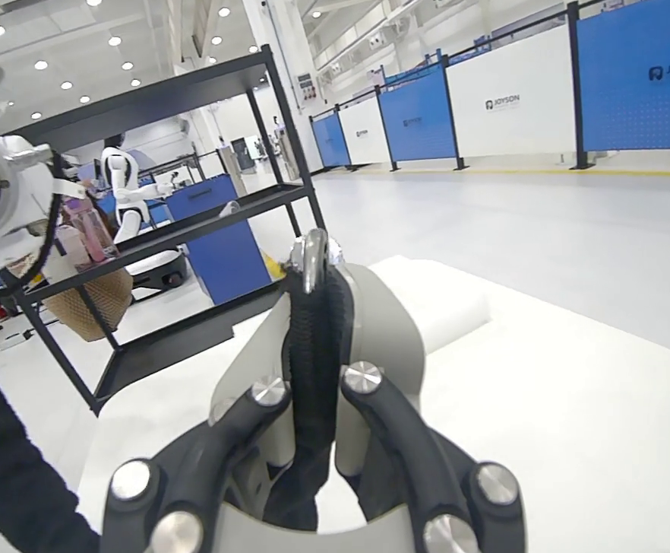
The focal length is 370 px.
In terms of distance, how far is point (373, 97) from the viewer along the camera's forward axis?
4.745 meters

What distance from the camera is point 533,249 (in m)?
1.991

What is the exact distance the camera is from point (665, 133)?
7.628 feet

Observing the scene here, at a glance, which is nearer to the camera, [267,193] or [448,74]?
[267,193]

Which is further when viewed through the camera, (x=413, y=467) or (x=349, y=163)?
(x=349, y=163)

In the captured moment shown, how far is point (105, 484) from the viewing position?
370 mm

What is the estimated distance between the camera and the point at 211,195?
2.099 metres

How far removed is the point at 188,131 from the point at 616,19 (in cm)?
452.5

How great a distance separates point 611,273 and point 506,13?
4.234m

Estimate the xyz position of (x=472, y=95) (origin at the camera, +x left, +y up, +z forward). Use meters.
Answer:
(-1.283, 1.738, 3.551)

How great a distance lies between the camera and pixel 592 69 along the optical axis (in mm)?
2546

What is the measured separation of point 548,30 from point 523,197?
127.8 centimetres

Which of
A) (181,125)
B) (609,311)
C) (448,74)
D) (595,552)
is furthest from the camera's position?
(181,125)

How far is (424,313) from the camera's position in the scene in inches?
17.59

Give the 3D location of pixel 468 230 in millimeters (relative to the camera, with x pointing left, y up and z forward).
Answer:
(-872, 314, 2505)

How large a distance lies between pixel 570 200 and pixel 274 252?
2.231 metres

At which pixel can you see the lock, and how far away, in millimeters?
(315, 263), 108 millimeters

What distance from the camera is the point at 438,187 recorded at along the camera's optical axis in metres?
3.673
